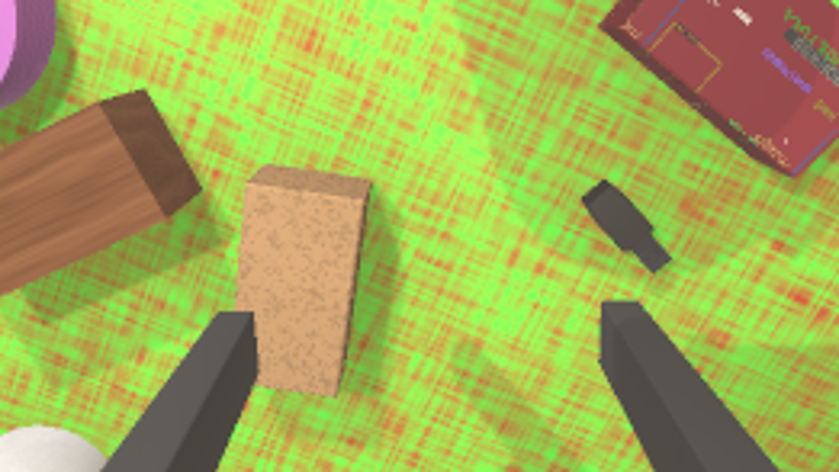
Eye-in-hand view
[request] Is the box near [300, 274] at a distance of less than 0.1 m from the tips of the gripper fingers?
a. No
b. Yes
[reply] b
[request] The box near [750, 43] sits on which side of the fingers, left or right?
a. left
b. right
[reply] b
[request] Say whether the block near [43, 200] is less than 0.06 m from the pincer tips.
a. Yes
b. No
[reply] b
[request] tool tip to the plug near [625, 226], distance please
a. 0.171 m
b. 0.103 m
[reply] b
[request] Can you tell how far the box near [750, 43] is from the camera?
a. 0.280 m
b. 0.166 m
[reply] b
